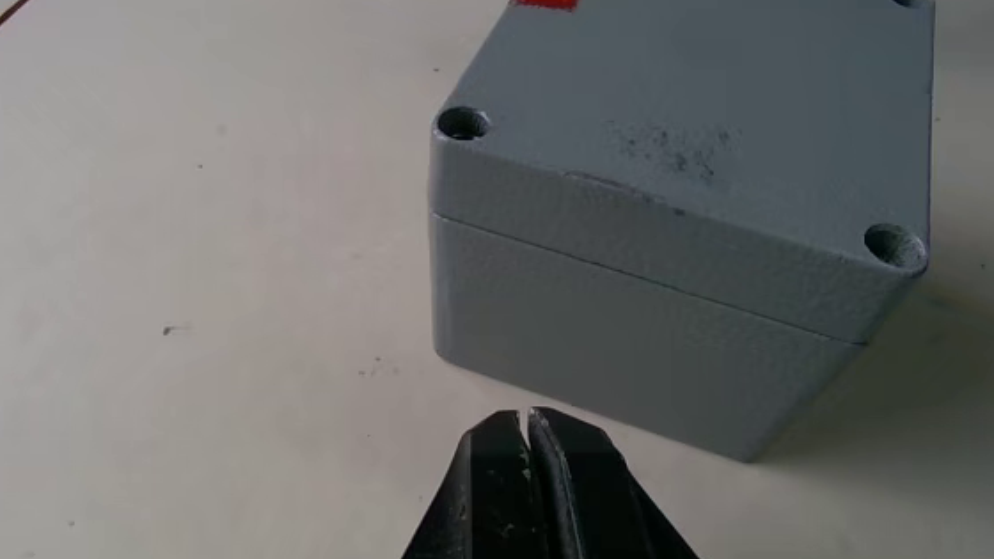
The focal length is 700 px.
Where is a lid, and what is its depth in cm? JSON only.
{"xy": [700, 102], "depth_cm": 10.6}
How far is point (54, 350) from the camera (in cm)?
14.2
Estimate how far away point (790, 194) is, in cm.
9.5
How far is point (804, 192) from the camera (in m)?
0.096
